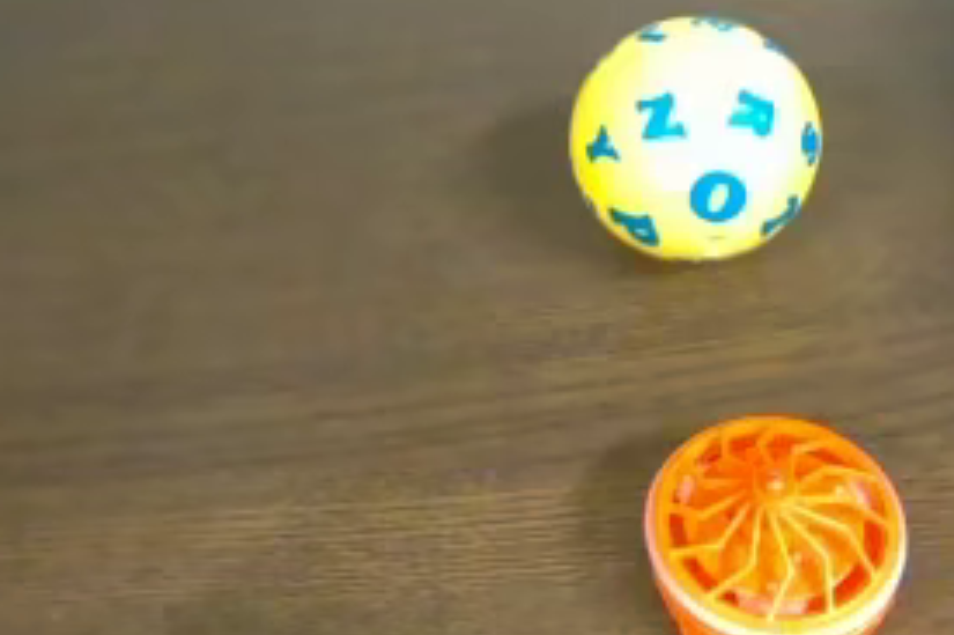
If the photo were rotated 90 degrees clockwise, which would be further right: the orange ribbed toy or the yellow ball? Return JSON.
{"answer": "the yellow ball"}
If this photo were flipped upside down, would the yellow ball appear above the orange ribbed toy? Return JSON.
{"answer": "no"}
